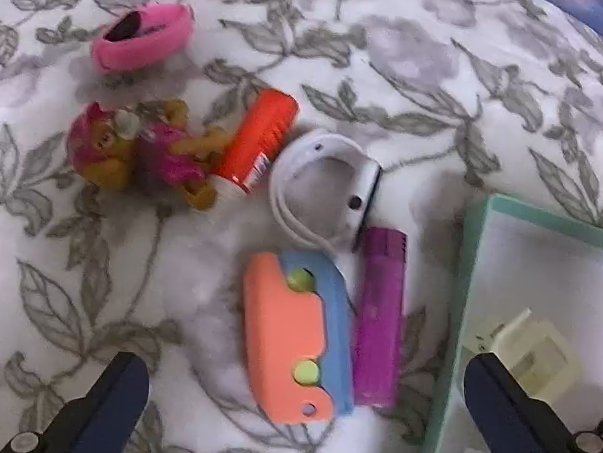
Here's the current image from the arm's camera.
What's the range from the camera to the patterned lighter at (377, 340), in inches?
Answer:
It's 6.7 in away.
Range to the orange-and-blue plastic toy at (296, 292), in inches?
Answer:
About 6.4 in.
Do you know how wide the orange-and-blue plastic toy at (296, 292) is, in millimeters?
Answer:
I'd put it at 41 mm.
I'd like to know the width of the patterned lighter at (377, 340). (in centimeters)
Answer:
2.0 cm
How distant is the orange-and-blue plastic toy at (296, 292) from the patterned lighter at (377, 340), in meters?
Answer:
Close to 0.041 m.
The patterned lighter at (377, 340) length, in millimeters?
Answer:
I'd say 79 mm.
